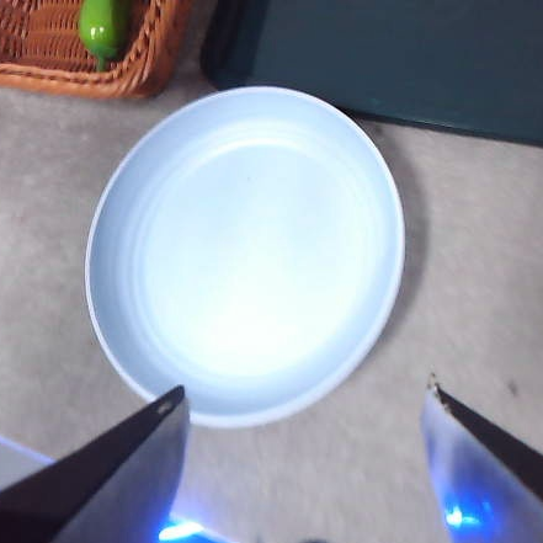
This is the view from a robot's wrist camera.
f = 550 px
Input: Gripper shoves the pepper at (x=104, y=19) sideways, camera view: which way does it go, right or left?
Output: Left
Input: Suppose someone nudged the pepper at (x=104, y=19) farther from the gripper. In the camera's view, would it shift left or right?
Output: Left
